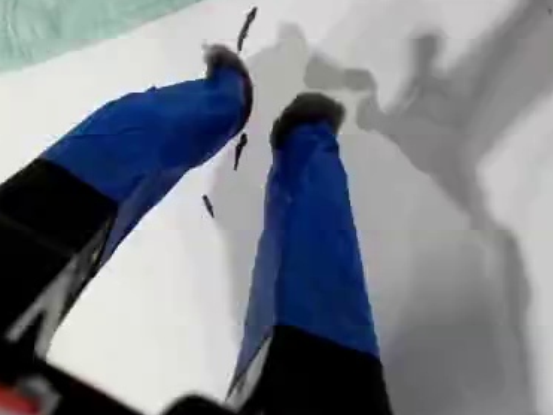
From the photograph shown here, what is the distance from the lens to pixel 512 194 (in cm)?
15.7

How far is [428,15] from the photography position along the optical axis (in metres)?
0.156

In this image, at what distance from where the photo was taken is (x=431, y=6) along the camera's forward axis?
0.156 metres

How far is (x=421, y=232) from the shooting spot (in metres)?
0.170

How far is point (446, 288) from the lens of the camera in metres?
0.170

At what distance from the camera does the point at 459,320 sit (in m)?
0.170

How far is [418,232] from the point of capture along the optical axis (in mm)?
170

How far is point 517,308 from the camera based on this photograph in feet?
0.533

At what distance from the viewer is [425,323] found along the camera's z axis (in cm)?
17.4
